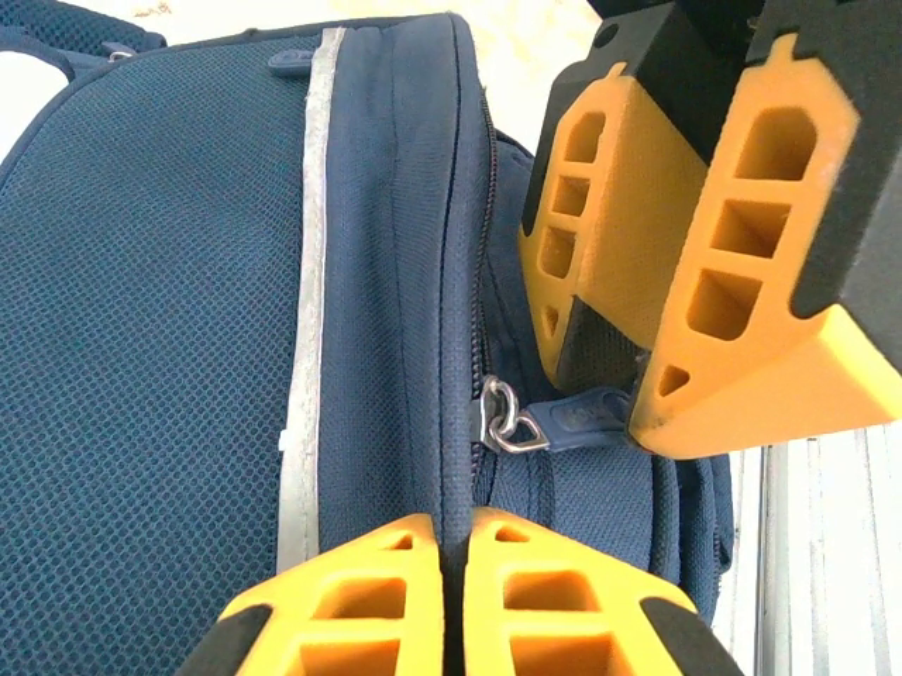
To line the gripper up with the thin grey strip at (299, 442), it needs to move 1.3 inches left.
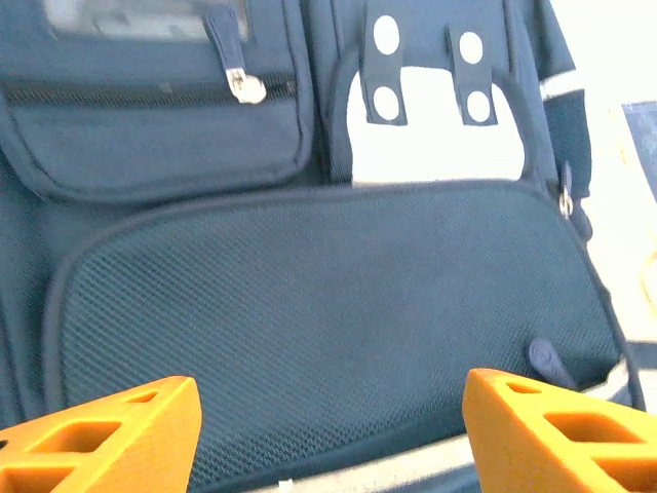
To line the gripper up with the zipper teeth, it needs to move 0.8 inches left.
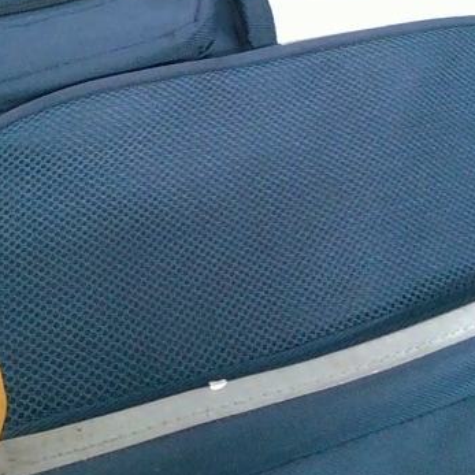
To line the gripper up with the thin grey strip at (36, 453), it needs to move 2.0 inches left.
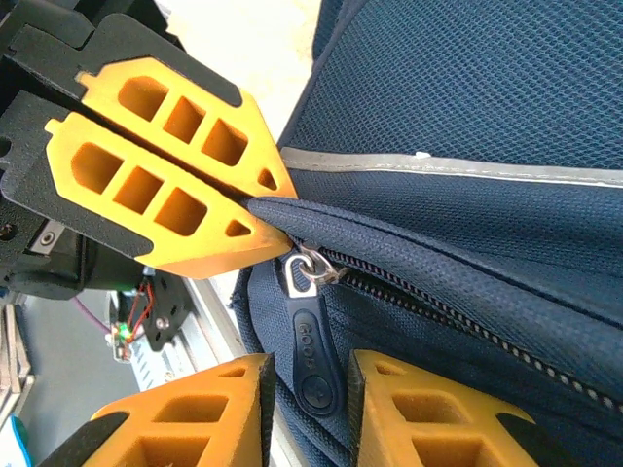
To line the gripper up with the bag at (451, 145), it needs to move 1.5 inches right.
